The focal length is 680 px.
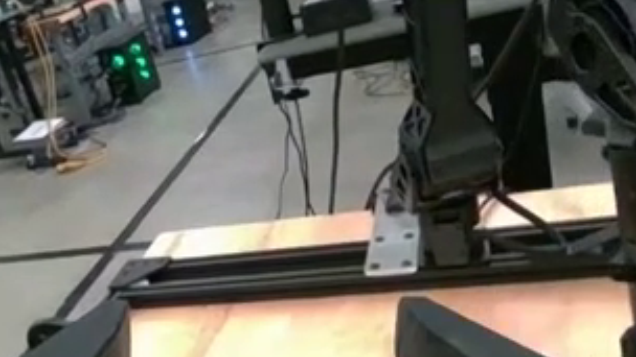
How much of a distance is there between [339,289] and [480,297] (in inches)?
5.18

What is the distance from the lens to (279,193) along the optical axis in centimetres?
313.6

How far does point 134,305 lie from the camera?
745mm

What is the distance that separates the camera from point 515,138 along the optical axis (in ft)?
3.502

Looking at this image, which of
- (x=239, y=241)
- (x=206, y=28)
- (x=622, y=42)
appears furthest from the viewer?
(x=206, y=28)

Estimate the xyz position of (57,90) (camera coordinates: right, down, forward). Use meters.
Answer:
(-1.962, -0.668, 4.884)

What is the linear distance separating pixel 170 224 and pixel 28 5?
252.0cm

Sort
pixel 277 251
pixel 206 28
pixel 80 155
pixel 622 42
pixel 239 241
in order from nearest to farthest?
pixel 622 42, pixel 277 251, pixel 239 241, pixel 80 155, pixel 206 28

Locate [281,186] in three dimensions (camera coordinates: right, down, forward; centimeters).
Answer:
(-18.1, 4.1, 318.0)

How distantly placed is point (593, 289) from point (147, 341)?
1.377 feet

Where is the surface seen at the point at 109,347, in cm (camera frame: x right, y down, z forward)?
(-2.7, 2.2, 8.4)

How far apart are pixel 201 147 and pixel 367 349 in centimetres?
341.9

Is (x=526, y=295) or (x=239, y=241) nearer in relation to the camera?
(x=526, y=295)

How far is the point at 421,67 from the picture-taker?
1.894 feet

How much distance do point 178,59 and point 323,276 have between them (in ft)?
18.360

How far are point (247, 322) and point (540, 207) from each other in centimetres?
33.7

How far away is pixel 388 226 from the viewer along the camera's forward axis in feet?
2.480

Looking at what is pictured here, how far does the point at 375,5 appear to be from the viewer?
46.20 inches

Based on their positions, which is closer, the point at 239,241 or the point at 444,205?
the point at 444,205

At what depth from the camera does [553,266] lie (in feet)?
2.125

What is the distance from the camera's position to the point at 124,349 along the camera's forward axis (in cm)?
9.3

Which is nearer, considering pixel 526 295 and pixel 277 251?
pixel 526 295

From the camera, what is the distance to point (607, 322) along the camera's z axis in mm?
587
